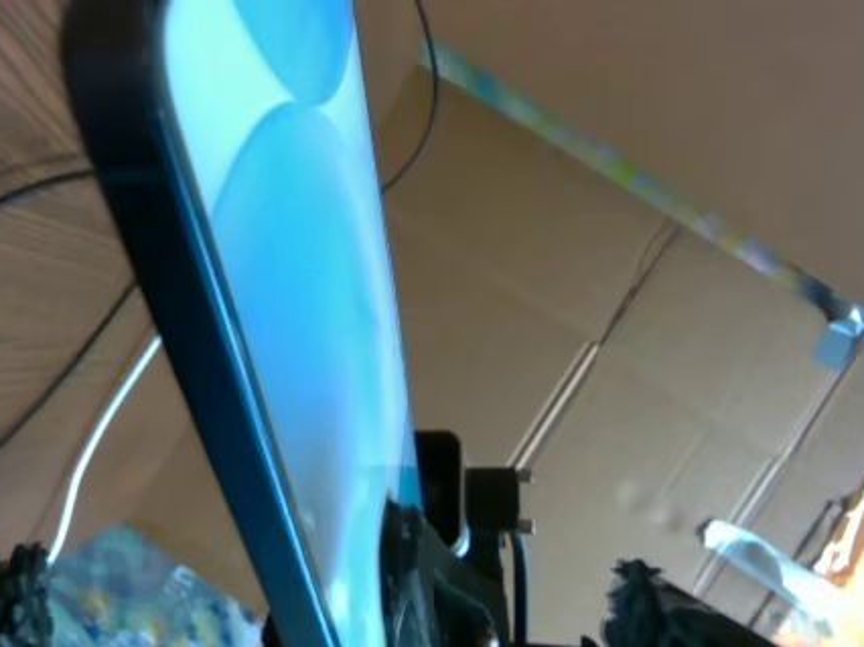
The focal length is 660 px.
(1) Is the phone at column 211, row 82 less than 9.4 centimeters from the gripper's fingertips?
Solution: yep
